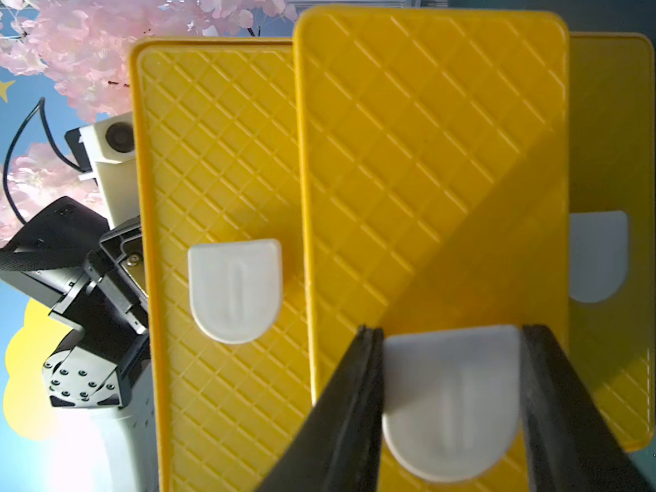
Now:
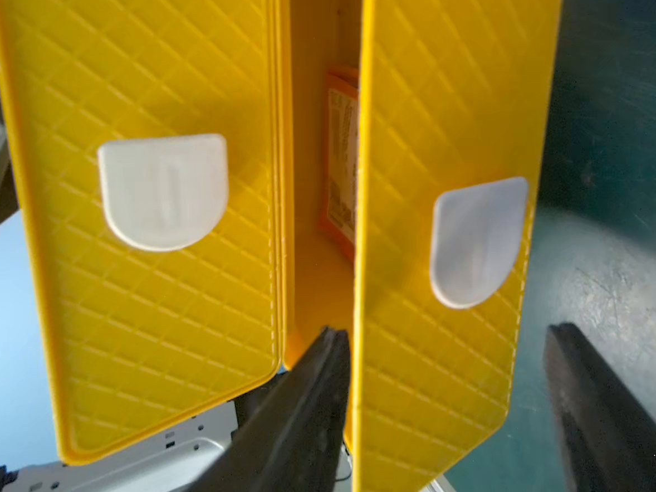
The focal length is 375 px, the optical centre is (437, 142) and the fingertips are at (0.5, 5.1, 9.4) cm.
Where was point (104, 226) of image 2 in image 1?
[193, 315]
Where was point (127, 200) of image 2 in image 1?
[204, 295]
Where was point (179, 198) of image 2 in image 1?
[242, 296]
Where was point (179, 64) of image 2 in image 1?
[252, 178]
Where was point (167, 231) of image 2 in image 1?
[233, 325]
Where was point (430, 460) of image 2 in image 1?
out of view
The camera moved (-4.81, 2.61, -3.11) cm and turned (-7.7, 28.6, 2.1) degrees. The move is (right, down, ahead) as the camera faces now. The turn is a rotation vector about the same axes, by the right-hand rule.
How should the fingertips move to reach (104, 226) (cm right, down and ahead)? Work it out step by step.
Same point in image 1: (193, 315)
Lens distortion: small
With the camera's turn undone = (193, 315) rotated by (7.7, -28.6, -2.1) degrees = (-194, 371)
Shift in x = -194 − 104 = -298 px
Pixels from centre = -194 − 437 = -631 px
Depth = (focal length × move right − pixels from centre × move ahead) / shift = (375 × (-4.81) − (-631) × (-3.11)) / (-298) = (-1803.75 − 1962.41) / (-298) = -3766.16 / (-298) = 12.6 cm
Right of the camera ≈ -11.2 cm
Down from the camera ≈ 2.6 cm
Offset = (right, down, depth) − fingertips = (-11.2, 2.6, 12.6) − (0.5, 5.1, 9.4) = (-11.7, -2.5, 3.2) cm
Between the fingers? no
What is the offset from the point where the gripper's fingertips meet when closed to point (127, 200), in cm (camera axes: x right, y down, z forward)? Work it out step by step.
Same point in image 1: (204, 295)
Lens distortion: small
With the camera's turn undone = (204, 295) rotated by (7.7, -28.6, -2.1) degrees = (-172, 336)
Shift in x = -172 − 127 = -299 px
Pixels from centre = -172 − 437 = -609 px
Depth = (focal length × move right − pixels from centre × move ahead) / shift = (375 × (-4.81) − (-609) × (-3.11)) / (-299) = (-1803.75 − 1893.99) / (-299) = -3697.74 / (-299) = 12.4 cm
Right of the camera = (x − centre x) × depth / focal length = (127 − 437) × 12.4 / 375 = -10.3 cm
Down from the camera = (y − centre y) × depth / focal length = (200 − 142) × 12.4 / 375 = 1.9 cm
Offset = (right, down, depth) − fingertips = (-10.3, 1.9, 12.4) − (0.5, 5.1, 9.4) = (-10.8, -3.2, 3.0) cm
Between the fingers? no
